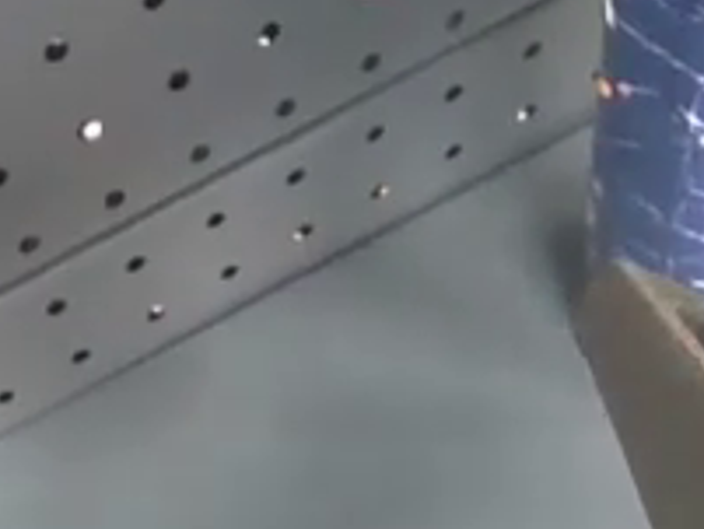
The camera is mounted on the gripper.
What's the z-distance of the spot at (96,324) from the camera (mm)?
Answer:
315 millimetres.
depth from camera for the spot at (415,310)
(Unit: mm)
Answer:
345 millimetres.
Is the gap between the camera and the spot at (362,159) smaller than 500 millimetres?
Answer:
Yep.
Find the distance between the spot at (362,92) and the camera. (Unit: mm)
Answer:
314 millimetres.
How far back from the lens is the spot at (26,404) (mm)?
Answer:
320 millimetres.
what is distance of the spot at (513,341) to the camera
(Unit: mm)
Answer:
337 millimetres.
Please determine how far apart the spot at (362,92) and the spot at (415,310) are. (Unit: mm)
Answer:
67 millimetres.
